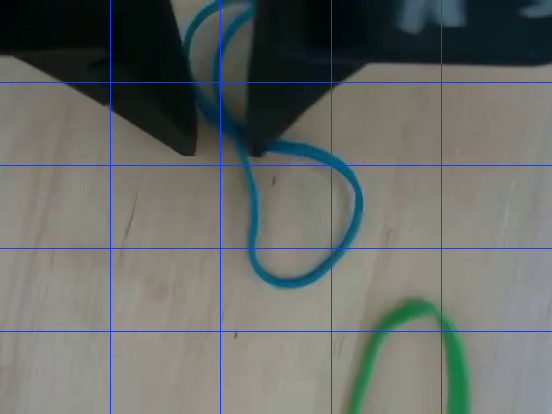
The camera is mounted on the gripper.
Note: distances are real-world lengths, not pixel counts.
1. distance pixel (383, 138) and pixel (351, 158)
1.0 cm.
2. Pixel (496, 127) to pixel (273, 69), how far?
6.9 cm.
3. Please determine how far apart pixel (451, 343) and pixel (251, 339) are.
5.1 cm.
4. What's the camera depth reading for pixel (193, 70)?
8.8 cm.
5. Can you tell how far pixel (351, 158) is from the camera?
9.2 cm.
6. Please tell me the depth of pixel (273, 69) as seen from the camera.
6.0 cm.
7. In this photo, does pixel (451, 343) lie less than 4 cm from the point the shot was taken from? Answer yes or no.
No.
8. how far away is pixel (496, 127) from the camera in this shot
9.7 cm.
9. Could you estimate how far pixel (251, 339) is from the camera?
9.0 cm.
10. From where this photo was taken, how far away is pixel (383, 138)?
9.3 cm.
